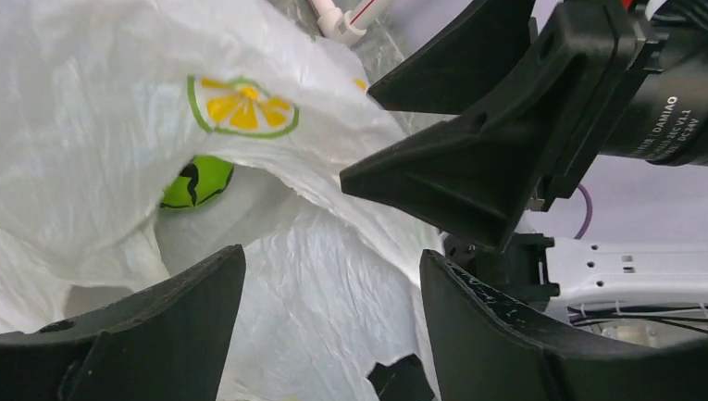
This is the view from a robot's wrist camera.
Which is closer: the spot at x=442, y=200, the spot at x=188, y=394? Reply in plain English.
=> The spot at x=442, y=200 and the spot at x=188, y=394 differ in depth, and the closer of them is the spot at x=188, y=394.
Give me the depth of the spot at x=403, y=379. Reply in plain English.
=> The camera sees the spot at x=403, y=379 at a depth of 42.7 cm.
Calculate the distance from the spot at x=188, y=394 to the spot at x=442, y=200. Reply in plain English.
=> A string stretched from the spot at x=188, y=394 to the spot at x=442, y=200 would measure 12.4 cm.
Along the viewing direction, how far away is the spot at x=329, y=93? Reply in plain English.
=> The distance between the camera and the spot at x=329, y=93 comes out to 22.1 cm.
